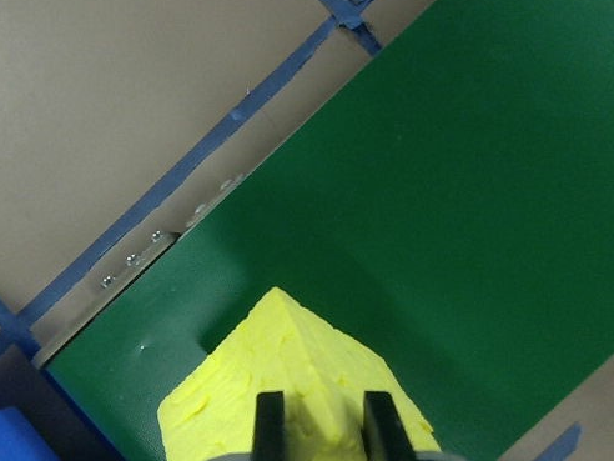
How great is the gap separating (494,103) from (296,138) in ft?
0.257

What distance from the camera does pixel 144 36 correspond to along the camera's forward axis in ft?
0.984

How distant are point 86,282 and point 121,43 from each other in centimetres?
12.8

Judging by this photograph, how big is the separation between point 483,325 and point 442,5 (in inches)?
4.97

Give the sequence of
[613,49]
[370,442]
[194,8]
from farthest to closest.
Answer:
[194,8] → [613,49] → [370,442]

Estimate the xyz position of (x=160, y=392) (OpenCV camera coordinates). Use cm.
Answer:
(-5.9, 6.6, 23.2)

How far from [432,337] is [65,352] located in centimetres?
14.8

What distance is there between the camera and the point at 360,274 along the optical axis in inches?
9.03

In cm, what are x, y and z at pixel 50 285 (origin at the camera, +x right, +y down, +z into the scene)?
(-13.7, 2.9, 30.2)

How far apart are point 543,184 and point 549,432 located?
0.464 feet

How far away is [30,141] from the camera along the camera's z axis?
0.992ft

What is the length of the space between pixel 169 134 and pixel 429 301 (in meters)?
0.161

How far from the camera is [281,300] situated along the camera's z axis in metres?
0.177

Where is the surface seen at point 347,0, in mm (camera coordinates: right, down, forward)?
(21, -118, 297)

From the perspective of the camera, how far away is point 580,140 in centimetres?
22.7

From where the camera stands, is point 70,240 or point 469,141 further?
point 70,240

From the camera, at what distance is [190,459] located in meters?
0.161

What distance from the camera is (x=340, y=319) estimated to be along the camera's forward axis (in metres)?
0.230

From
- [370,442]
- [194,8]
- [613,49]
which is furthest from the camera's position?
[194,8]

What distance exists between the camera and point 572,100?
0.227 meters

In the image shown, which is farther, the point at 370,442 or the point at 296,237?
the point at 296,237

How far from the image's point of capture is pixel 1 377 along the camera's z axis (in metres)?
0.303

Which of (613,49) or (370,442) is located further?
(613,49)
